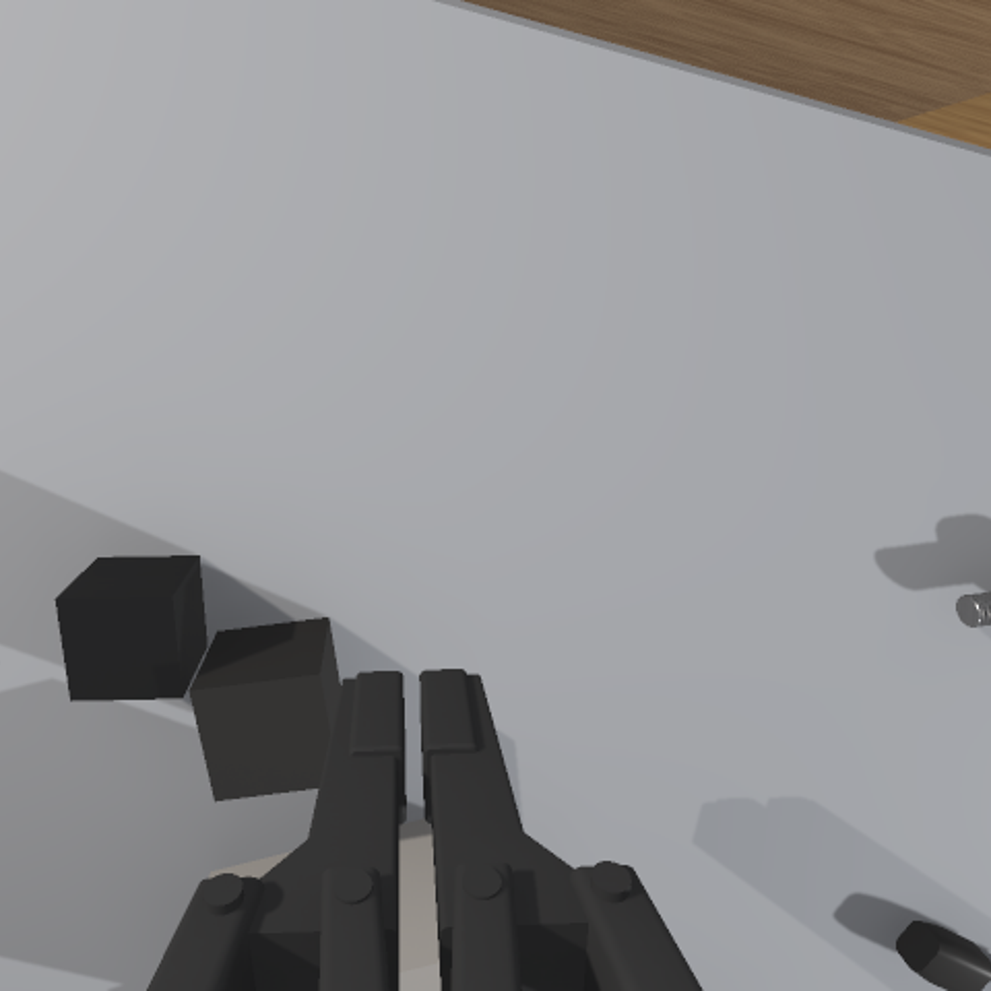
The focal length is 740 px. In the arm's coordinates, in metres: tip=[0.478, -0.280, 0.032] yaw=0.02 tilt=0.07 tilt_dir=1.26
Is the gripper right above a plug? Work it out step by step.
Plug: at (954, 961)
Going straight down, the gripper lands at: (404, 594)
Offset right in the picture: about 0.148 m
Offset up in the picture: about -0.110 m
Picture right, in the arm's axes = (cos(yaw), sin(yaw)) = (cos(0.02), sin(0.02)) = (1.000, 0.020)
Picture up, in the arm's axes = (-sin(yaw), cos(yaw)) = (-0.020, 1.000)
Move = offset right * picture right + offset up * picture up = 0.148 * (1.000, 0.020) + (-0.110) * (-0.020, 1.000) = (0.150, -0.107) m
Goal = tip + move = (0.478, -0.280) + (0.150, -0.107) = (0.628, -0.387) m
Length of the move = sqrt(0.150^2 + (-0.107)^2) = 0.184 m
Lined up (within 0.02 m)? 0.184 >= 0.02, so no
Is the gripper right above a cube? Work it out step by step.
Cube: at (267, 707)
Going straight down, the gripper lands at: (404, 594)
Offset right in the picture: about -0.030 m
Offset up in the picture: about -0.012 m
Picture right, in the arm's axes = (cos(yaw), sin(yaw)) = (cos(0.02), sin(0.02)) = (1.000, 0.020)
Picture up, in the arm's axes = (-sin(yaw), cos(yaw)) = (-0.020, 1.000)
Move = offset right * picture right + offset up * picture up = -0.030 * (1.000, 0.020) + (-0.012) * (-0.020, 1.000) = (-0.030, -0.013) m
Goal = tip + move = (0.478, -0.280) + (-0.030, -0.013) = (0.448, -0.293) m
Length of the move = sqrt((-0.030)^2 + (-0.013)^2) = 0.033 m
Lined up (within 0.02 m)? 0.033 >= 0.02, so no
